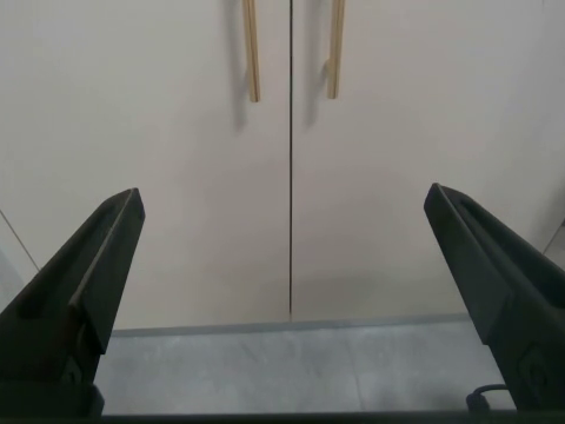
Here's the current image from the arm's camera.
From where the picture was taken, pixel 250,249 is about 63.4 centimetres away.
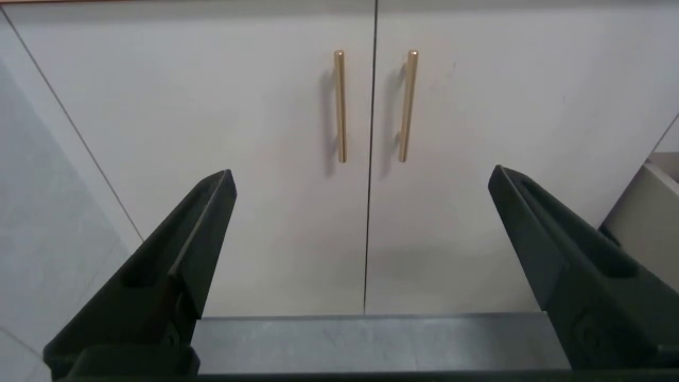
From where the picture was taken, the cabinet doors seen at 375,213 is about 62.6 centimetres away.
